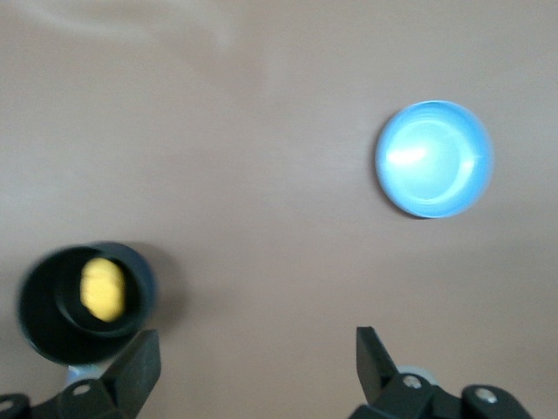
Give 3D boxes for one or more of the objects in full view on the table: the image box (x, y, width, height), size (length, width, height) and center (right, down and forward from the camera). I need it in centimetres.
blue bowl: [376, 100, 117, 118], [20.4, 19.4, 2.0], [26.5, -8.4, 57.8] cm

